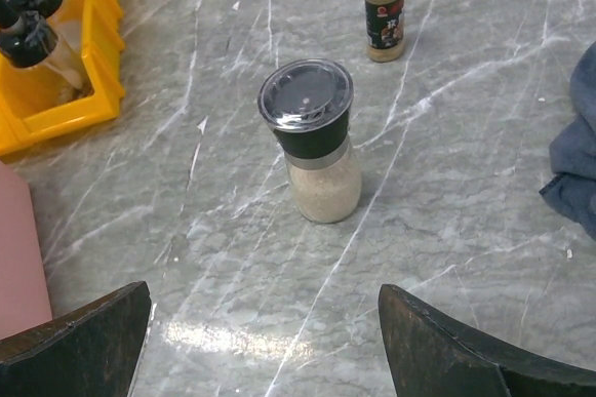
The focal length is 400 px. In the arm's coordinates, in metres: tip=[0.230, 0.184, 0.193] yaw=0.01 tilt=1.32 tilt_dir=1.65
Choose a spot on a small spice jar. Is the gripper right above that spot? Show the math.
Small spice jar: pixel (384, 26)
Where the gripper would land: (332, 367)
Error right in the picture ≈ 0.074 m
Error up in the picture ≈ 0.311 m
Picture right, in the arm's axes = (cos(yaw), sin(yaw)) = (cos(0.01), sin(0.01)) = (1.000, 0.010)
Picture up, in the arm's axes = (-sin(yaw), cos(yaw)) = (-0.010, 1.000)
Move = error right · picture right + error up · picture up = 0.074 · (1.000, 0.010) + 0.311 · (-0.010, 1.000) = (0.071, 0.312) m
Target = tip + move = (0.230, 0.184) + (0.071, 0.312) = (0.301, 0.496) m
Distance to move = √(0.071² + 0.312²) = 0.320 m
Lined up (within 0.02 m)? 0.320 ≥ 0.02, so no
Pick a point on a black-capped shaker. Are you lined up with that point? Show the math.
Black-capped shaker: pixel (314, 139)
Where the gripper would land: (332, 367)
Error right in the picture ≈ 0.012 m (measured parallel to the ground, though from here the point appears left of the landing spot)
Error up in the picture ≈ 0.124 m
Picture right, in the arm's axes = (cos(yaw), sin(yaw)) = (cos(0.01), sin(0.01)) = (1.000, 0.010)
Picture up, in the arm's axes = (-sin(yaw), cos(yaw)) = (-0.010, 1.000)
Move = error right · picture right + error up · picture up = 0.012 · (1.000, 0.010) + 0.124 · (-0.010, 1.000) = (0.011, 0.124) m
Target = tip + move = (0.230, 0.184) + (0.011, 0.124) = (0.241, 0.308) m
Distance to move = √(0.011² + 0.124²) = 0.124 m
Lined up (within 0.02 m)? 0.124 ≥ 0.02, so no
